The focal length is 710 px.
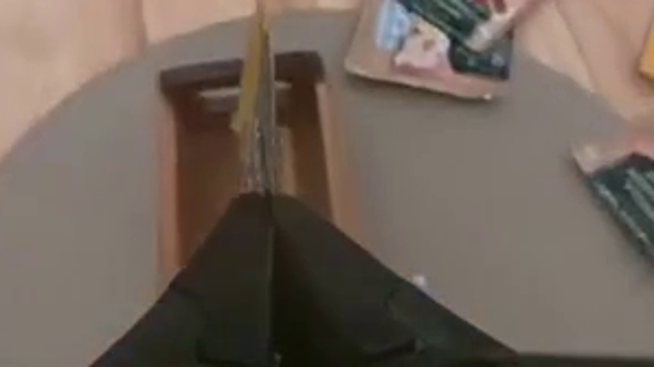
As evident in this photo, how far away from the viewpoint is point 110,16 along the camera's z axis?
1.232ft

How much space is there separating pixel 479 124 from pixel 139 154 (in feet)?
0.538

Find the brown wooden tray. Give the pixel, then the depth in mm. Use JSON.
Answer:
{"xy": [205, 146], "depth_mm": 334}

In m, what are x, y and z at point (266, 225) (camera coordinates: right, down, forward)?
(-0.008, 0.005, 0.094)

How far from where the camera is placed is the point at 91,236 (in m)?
0.333

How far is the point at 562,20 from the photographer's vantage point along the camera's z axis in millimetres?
368

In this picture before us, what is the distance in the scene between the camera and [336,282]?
78mm

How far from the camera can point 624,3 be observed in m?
0.371

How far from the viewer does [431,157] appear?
1.130 feet

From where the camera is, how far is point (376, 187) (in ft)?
1.115

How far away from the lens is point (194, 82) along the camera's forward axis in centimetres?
29.2

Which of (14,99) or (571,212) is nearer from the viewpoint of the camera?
(571,212)

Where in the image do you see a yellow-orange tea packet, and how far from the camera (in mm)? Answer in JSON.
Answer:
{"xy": [255, 113], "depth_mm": 132}

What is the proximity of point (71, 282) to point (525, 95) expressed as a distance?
23.1 cm

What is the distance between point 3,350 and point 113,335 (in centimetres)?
5.3

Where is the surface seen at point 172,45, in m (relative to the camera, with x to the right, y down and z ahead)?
(-0.082, -0.073, 0.367)

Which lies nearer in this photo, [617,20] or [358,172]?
[358,172]

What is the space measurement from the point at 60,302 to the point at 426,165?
18.2cm

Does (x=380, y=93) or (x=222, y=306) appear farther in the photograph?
(x=380, y=93)
